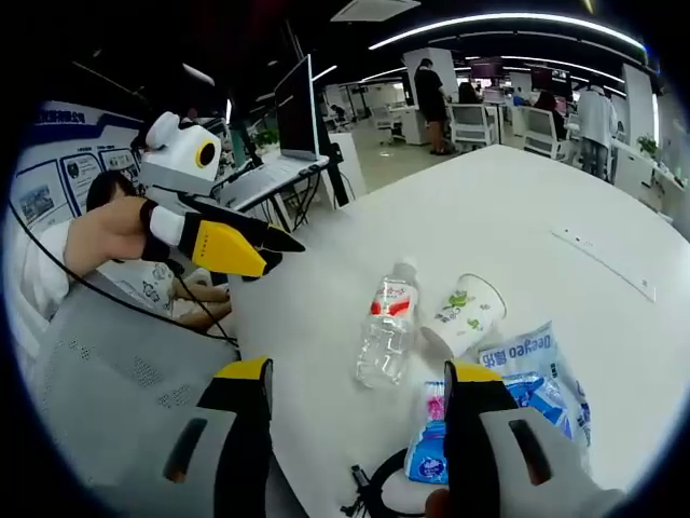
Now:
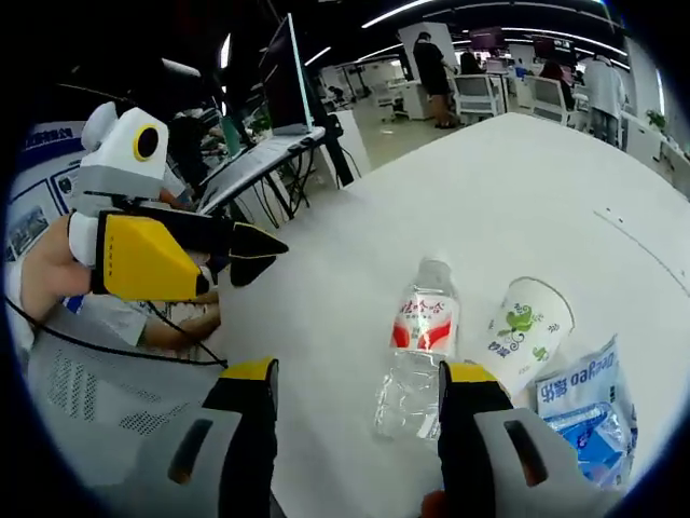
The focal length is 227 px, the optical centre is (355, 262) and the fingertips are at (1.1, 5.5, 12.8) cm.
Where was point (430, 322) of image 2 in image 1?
[395, 299]
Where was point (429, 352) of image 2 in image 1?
[394, 317]
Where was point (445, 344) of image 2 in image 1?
[405, 314]
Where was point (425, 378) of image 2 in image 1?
[391, 334]
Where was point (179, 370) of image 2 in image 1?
[197, 340]
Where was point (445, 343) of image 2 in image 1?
[405, 313]
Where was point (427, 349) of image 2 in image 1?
[392, 315]
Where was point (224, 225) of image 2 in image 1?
[262, 225]
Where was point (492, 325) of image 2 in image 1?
[439, 304]
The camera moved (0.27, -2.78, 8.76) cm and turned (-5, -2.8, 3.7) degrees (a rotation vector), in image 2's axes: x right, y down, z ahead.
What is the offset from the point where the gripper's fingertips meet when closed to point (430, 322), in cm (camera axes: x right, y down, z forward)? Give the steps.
Match in image 1: (395, 299)
Lens distortion: small
With the camera's turn undone = (395, 299) rotated by (5, 2.8, -3.7) degrees = (408, 276)
Shift in y = 276 - 322 = -46 px
Pixels from centre = 276 - 262 = 14 px
Depth = (focal length * move down - pixels from centre * move ahead) / shift = (227 * (-2.78) - 14 * 8.76) / (-46) = (-631.06 - 122.64) / (-46) = -753.7 / (-46) = 16.4 cm
Right of the camera ≈ 5.8 cm
Down from the camera ≈ 4.6 cm
From the fingertips = (right, down, depth) - fingertips = (5.8, 4.6, 16.4) - (1.1, 5.5, 12.8) = (4.7, -0.9, 3.6) cm
Is that point where the fingertips would close? no
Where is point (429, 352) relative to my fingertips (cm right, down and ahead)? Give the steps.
Match in image 1: (394, 317)
Lens distortion: too large to triangulate
Depth ≈ 14.2 cm
Right of the camera ≈ 5.1 cm
Down from the camera ≈ 6.2 cm
From the fingertips = (right, down, depth) - fingertips = (5.1, 6.2, 14.2) - (1.1, 5.5, 12.8) = (4.0, 0.7, 1.4) cm
Is that point where the fingertips would close? maybe
